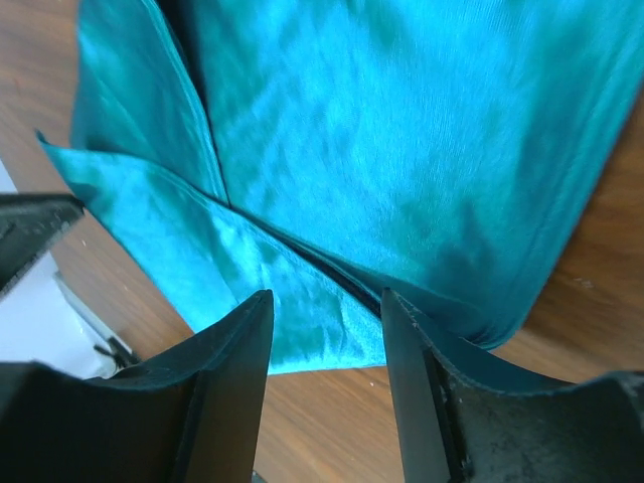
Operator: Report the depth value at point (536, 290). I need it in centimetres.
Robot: About 12.5 cm
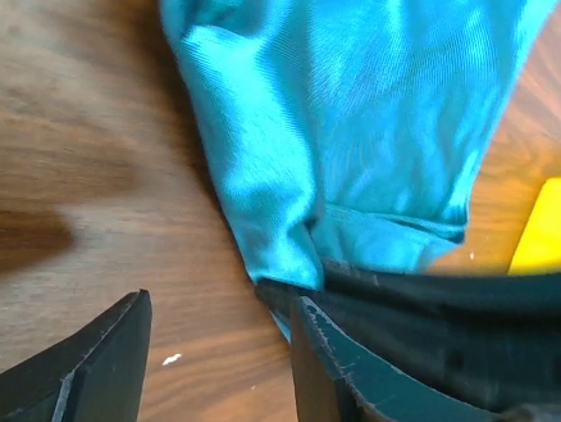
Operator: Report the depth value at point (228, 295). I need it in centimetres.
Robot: About 21.7 cm
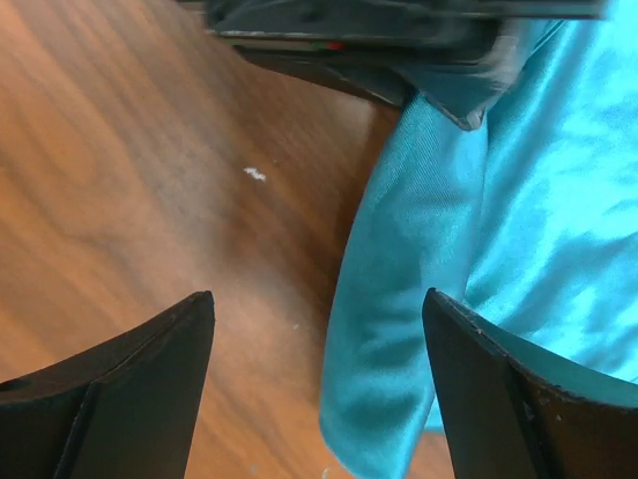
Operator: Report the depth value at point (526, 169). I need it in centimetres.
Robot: About 17.4 cm
